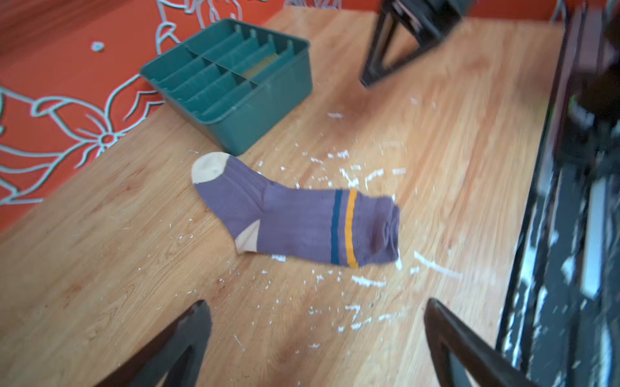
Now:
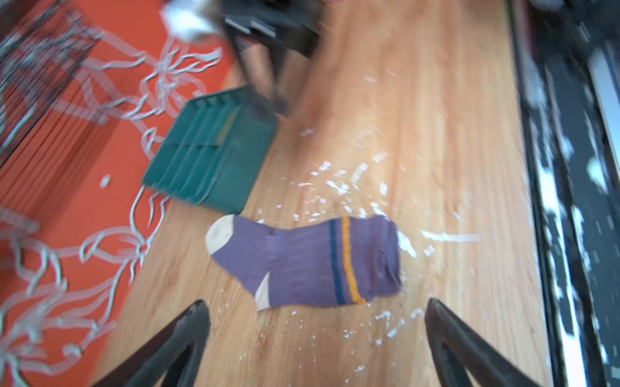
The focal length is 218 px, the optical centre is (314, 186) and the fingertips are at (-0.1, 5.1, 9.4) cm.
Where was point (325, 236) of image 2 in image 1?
[330, 201]
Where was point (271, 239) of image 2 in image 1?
[271, 189]
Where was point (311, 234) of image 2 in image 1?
[315, 197]
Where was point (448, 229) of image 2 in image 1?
[437, 260]
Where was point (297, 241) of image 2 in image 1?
[298, 199]
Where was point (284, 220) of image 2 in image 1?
[284, 182]
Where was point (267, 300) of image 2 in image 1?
[255, 244]
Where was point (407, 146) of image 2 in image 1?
[426, 174]
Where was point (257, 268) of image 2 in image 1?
[245, 213]
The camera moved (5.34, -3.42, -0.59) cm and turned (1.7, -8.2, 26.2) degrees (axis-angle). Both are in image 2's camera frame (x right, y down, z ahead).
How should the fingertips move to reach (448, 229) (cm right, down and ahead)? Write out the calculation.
Match in image 1: (437, 260)
Lens distortion: small
Without the rotation = (437, 260) rotated by (-1.7, 8.2, -26.2) degrees = (507, 199)
Shift in x = 507 - 448 = 59 px
Pixels from centre = 507 - 314 = 193 px
Depth = (focal length * move right - pixels from centre * move ahead) / shift = (218 * 5.34 - 193 * (-0.59)) / 59 = (1164.12 - (-113.87)) / 59 = 1277.99 / 59 = 21.7 cm
Right of the camera: about 13.4 cm
Down from the camera: about 4.0 cm
Offset = (right, down, depth) - fingertips = (13.4, 4.0, 21.7) - (-0.1, 5.1, 9.4) = (13.5, -1.1, 12.3) cm
If I closed now, would that point be between the fingertips? no
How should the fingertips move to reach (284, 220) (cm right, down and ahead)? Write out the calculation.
Match in image 1: (284, 182)
Lens distortion: small
Without the rotation = (284, 182) rotated by (-1.7, 8.2, -26.2) degrees = (317, 195)
Shift in x = 317 - 284 = 33 px
Pixels from centre = 317 - 314 = 3 px
Depth = (focal length * move right - pixels from centre * move ahead) / shift = (218 * 5.34 - 3 * (-0.59)) / 33 = (1164.12 - (-1.77)) / 33 = 1165.89 / 33 = 35.3 cm
Right of the camera: about -4.9 cm
Down from the camera: about 5.1 cm
Offset = (right, down, depth) - fingertips = (-4.9, 5.1, 35.3) - (-0.1, 5.1, 9.4) = (-4.8, 0.0, 25.9) cm
If I closed now, would that point be between the fingertips? no
